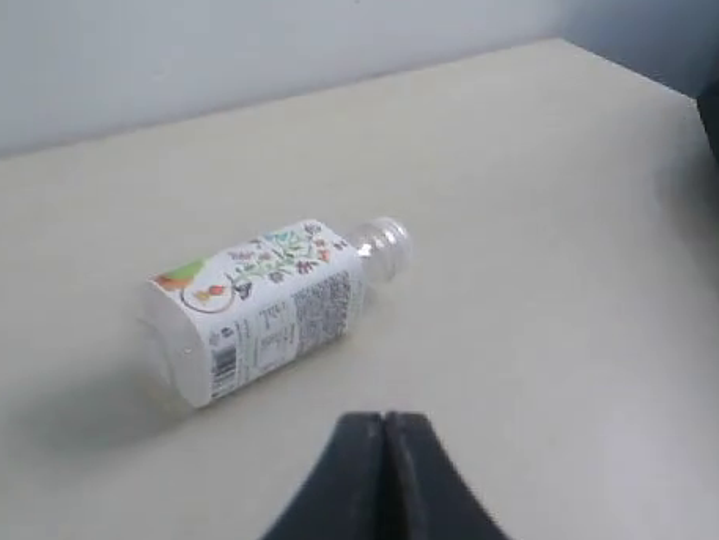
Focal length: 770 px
the surface at (386, 18) z-depth (centimeters): 74.5
range to the surface at (450, 150) (centimeters): 68.5
the surface at (510, 440) camera depth (centimeters): 42.0
the surface at (482, 312) compared to the surface at (170, 88), nearer: surface at (482, 312)
the surface at (258, 210) camera range (centimeters): 57.4
